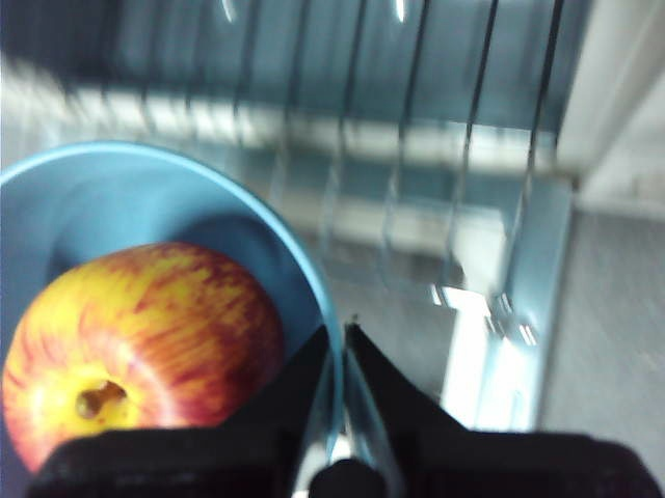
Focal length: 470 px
Q1. The apple at pixel (x=141, y=348) or the point at (x=430, y=48): which one is nearer the camera?
A1. the apple at pixel (x=141, y=348)

Q2. From the camera, how far is the point at (x=498, y=37) in cm?
A2. 21.9 cm

Q3. Identify the one closer to the camera: the point at (x=310, y=31) or the point at (x=26, y=335).
A3. the point at (x=26, y=335)

Q4. Of the point at (x=366, y=370) and the point at (x=347, y=84), is the latter farther from the camera?
A4. yes

Q5. Please tell me the depth of the point at (x=188, y=323) as seen from the camera. [cm]
A5. 11.8 cm

Q6. What's the as-the-crow-flies distance from the apple at pixel (x=141, y=348) to the point at (x=347, y=84) in cm?
A6. 17.6 cm

Q7. Determine the distance from the point at (x=188, y=323) to the point at (x=310, y=31). [cm]
A7. 18.5 cm

